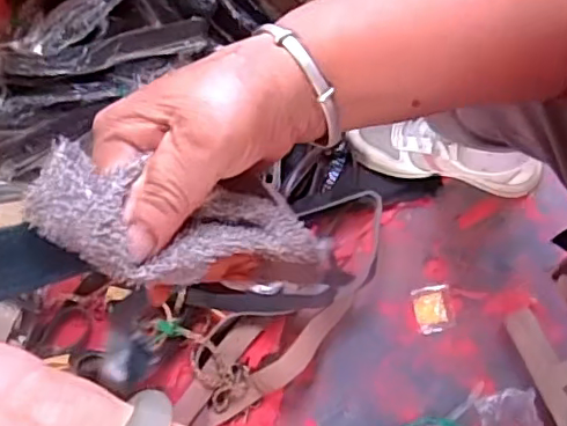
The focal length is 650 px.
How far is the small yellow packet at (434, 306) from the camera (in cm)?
78.9
